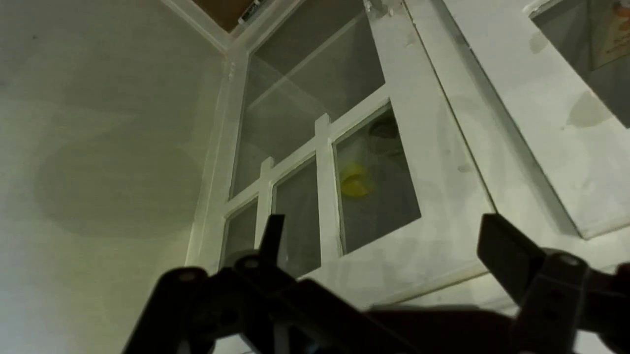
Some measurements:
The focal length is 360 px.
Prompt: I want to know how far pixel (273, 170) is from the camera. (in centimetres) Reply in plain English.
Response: The estimated depth of pixel (273, 170) from the camera is 60.5 centimetres.

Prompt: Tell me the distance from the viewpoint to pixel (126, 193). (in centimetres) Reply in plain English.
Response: Seen from the camera, pixel (126, 193) lies at a depth of 63.5 centimetres.

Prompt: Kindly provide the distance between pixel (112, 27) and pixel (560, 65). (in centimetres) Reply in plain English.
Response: Taking depth into account, pixel (112, 27) and pixel (560, 65) are 85.1 centimetres apart.

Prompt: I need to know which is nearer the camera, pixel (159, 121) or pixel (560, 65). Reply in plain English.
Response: Comparing pixel (159, 121) with pixel (560, 65), the nearer to the camera is pixel (560, 65).

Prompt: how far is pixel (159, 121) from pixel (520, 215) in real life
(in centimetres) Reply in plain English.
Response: The straight-line distance between pixel (520, 215) and pixel (159, 121) is 71.3 centimetres.

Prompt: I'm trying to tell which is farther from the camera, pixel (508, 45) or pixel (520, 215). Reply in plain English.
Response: Of pixel (508, 45) and pixel (520, 215), the more remote from the camera is pixel (508, 45).

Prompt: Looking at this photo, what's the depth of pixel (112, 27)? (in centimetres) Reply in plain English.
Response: The distance from the camera to pixel (112, 27) comes out to 79.7 centimetres.

